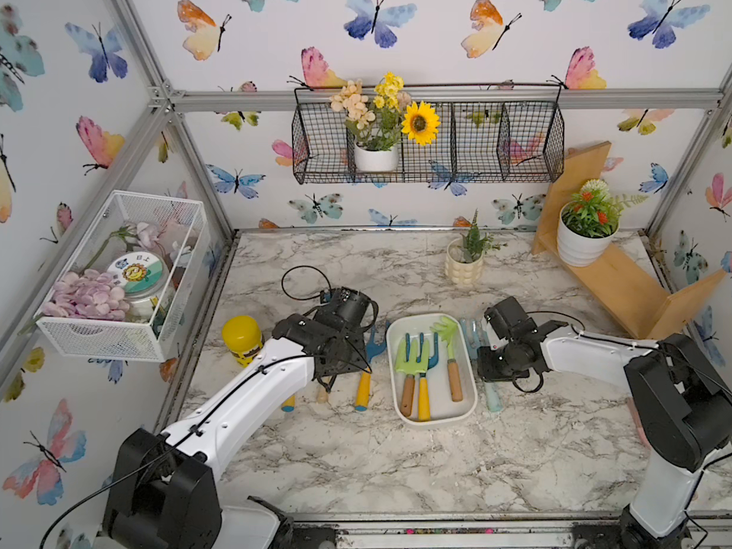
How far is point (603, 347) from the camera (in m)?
0.593
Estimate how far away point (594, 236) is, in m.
0.950
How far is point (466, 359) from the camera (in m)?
0.917
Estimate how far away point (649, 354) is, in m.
0.535
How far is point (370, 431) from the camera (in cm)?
88.8
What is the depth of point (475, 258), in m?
1.072
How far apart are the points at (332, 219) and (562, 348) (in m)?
0.798
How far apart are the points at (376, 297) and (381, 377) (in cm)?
22.0
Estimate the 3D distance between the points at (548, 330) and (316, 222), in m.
0.775
